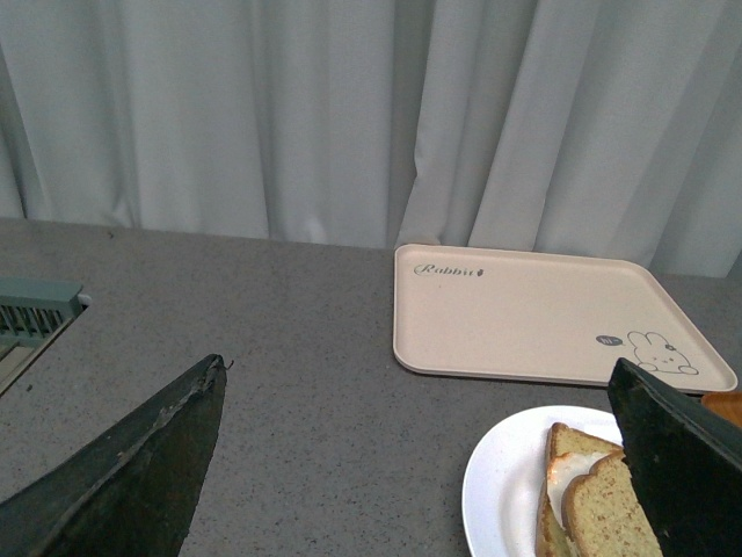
Q: Given the fingertips' 0.6 metres straight-line range, does the plate at x=503, y=476 lie out of range?
A: No.
Q: Would moving right or moving left take the gripper away from the bread at x=606, y=525?
A: Left.
